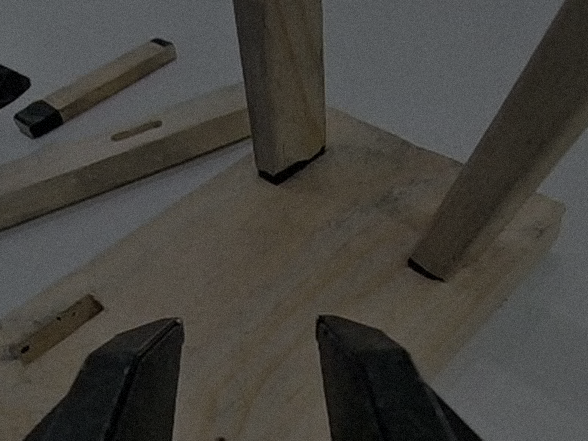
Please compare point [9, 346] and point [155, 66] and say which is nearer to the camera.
point [9, 346]
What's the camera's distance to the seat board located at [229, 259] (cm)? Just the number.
19.3
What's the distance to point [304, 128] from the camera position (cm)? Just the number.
22.8
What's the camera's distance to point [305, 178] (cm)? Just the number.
22.5
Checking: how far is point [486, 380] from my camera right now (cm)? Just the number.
17.3
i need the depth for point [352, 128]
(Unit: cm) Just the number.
25.0
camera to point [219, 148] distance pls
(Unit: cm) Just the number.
29.3
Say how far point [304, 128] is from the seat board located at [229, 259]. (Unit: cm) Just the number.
7.6
